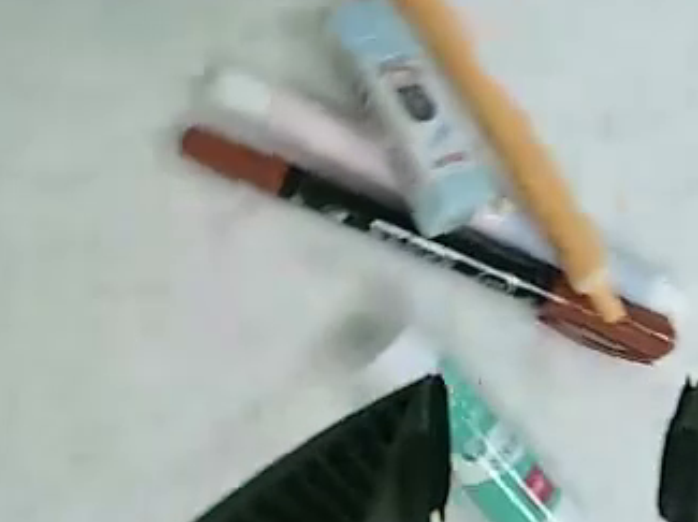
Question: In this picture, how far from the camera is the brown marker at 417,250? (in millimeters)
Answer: Around 247 millimeters.

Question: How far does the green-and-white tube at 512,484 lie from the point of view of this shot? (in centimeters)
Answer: It's roughly 24.0 centimeters from the lens.

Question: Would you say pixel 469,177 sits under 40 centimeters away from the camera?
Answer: yes

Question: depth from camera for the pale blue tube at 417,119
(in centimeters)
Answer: About 23.2 centimeters.

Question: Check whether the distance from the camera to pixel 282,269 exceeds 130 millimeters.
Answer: yes

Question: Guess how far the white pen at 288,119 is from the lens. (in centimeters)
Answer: Close to 24.1 centimeters.

